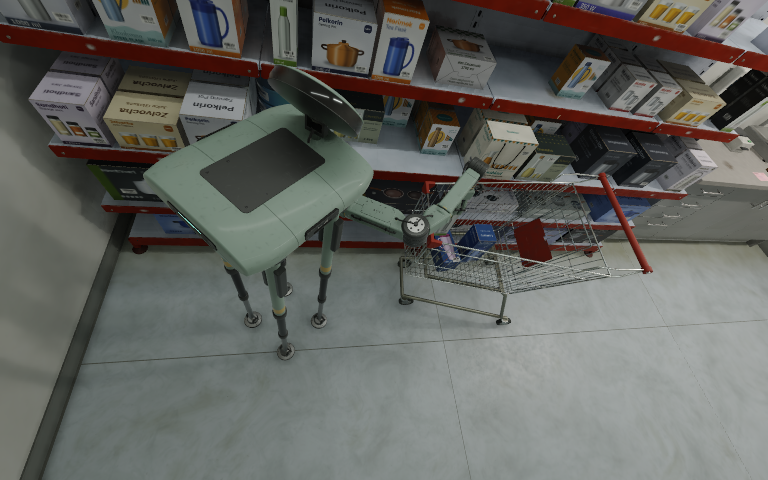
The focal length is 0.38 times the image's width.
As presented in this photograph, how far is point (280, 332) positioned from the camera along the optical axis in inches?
55.11

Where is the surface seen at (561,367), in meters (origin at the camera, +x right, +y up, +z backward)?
(1.211, -0.870, -2.147)

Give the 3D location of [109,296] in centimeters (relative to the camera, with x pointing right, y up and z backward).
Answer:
(-152.6, -31.4, -174.9)

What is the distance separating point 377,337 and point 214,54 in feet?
5.35

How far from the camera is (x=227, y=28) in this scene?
3.507 ft

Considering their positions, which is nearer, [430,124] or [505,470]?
[430,124]

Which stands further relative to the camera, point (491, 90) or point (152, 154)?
point (491, 90)

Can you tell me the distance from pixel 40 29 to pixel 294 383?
68.79 inches

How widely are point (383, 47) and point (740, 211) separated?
3.30 metres

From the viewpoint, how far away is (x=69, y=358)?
4.933 ft

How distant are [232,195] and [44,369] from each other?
1462 millimetres

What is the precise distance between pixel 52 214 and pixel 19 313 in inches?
17.05

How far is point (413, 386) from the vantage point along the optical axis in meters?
1.87

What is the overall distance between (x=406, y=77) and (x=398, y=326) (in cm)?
143.5

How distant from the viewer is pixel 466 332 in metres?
2.12

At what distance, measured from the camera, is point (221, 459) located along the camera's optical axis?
59.22 inches

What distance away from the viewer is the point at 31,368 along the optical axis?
1.30 metres

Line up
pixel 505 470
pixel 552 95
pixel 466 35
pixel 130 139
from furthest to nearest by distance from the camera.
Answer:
pixel 505 470, pixel 552 95, pixel 466 35, pixel 130 139

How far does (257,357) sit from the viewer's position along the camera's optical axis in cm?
176.0

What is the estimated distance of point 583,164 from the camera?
72.17 inches

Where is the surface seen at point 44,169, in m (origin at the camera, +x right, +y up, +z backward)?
(-1.456, 0.302, -1.349)

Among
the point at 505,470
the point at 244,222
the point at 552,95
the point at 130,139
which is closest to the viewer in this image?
the point at 244,222

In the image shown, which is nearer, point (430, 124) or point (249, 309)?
point (430, 124)
